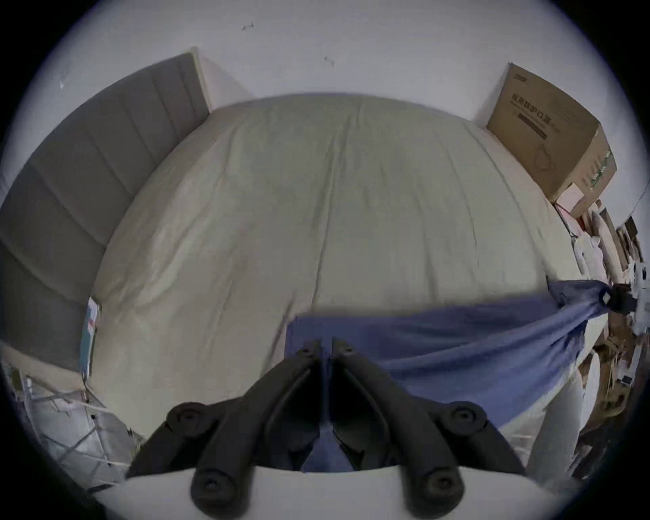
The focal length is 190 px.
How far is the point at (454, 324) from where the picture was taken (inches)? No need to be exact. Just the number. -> 8
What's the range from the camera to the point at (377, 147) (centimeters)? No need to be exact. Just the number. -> 39
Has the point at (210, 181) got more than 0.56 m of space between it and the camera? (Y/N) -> N
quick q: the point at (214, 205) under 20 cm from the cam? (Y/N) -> N
